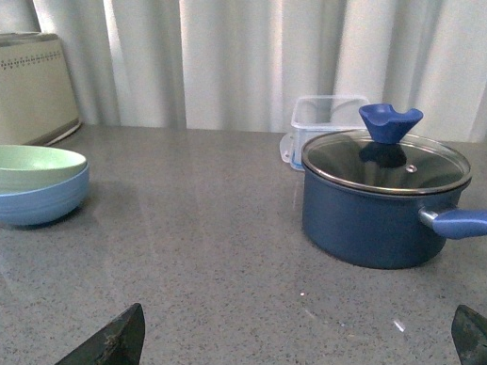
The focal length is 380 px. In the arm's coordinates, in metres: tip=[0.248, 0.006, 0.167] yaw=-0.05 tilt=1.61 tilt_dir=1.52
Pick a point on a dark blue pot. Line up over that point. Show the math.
Dark blue pot: pixel (380, 210)
Going straight down, the gripper lands: below the picture
Offset right in the picture ≈ 0.097 m
Offset up in the picture ≈ 0.228 m
Picture right, in the arm's axes = (cos(yaw), sin(yaw)) = (cos(-0.05), sin(-0.05)) = (0.999, -0.050)
Picture up, in the arm's axes = (-sin(yaw), cos(yaw)) = (0.050, 0.999)
Move = offset right × picture right + offset up × picture up = 0.097 × (0.999, -0.050) + 0.228 × (0.050, 0.999) = (0.108, 0.223) m
New position = tip + move = (0.248, 0.006) + (0.108, 0.223) = (0.356, 0.229) m
Distance to move = √(0.108² + 0.223²) = 0.248 m
Lined up before moving (within 0.02 m)? 0.248 ≥ 0.02, so no
